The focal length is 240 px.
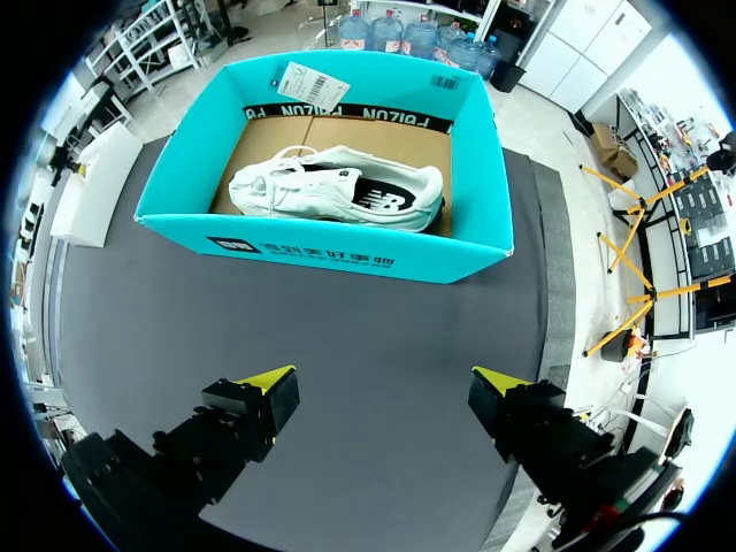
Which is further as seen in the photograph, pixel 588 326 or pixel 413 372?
pixel 588 326

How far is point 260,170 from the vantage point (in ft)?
0.786

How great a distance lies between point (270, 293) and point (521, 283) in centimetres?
38.2

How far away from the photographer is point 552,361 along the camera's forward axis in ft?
1.096

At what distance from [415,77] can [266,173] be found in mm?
251

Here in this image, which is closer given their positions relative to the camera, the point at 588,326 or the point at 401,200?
the point at 401,200

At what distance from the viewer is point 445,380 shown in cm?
31.4

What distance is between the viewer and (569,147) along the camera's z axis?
1467mm

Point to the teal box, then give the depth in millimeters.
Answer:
(335,246), 216 millimeters

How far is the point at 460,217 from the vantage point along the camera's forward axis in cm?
30.9

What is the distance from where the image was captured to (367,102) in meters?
0.319

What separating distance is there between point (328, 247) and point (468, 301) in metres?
0.216

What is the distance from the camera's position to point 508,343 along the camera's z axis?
331 millimetres

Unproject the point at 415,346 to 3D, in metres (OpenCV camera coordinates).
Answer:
(0.041, 0.086, 0.317)

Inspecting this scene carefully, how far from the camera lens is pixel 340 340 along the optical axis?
1.013 ft

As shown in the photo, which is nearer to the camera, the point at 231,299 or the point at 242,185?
the point at 242,185

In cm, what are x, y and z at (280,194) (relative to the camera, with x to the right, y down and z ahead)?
(-12.0, -10.1, 24.5)

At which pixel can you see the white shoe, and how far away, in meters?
(339,190), 0.233 meters

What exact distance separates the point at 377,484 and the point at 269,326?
0.293 meters
